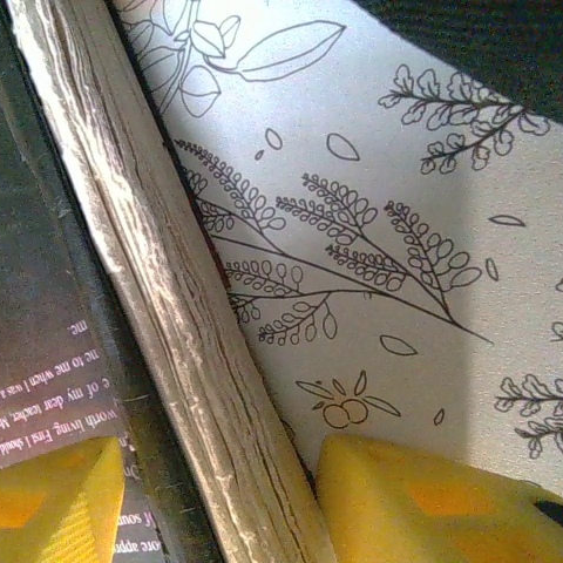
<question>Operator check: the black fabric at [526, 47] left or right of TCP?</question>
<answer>right</answer>
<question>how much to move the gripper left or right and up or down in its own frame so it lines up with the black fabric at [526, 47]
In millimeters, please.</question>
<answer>44 to the right, 75 up</answer>
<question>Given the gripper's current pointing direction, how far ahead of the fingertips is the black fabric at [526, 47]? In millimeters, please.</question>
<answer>6</answer>
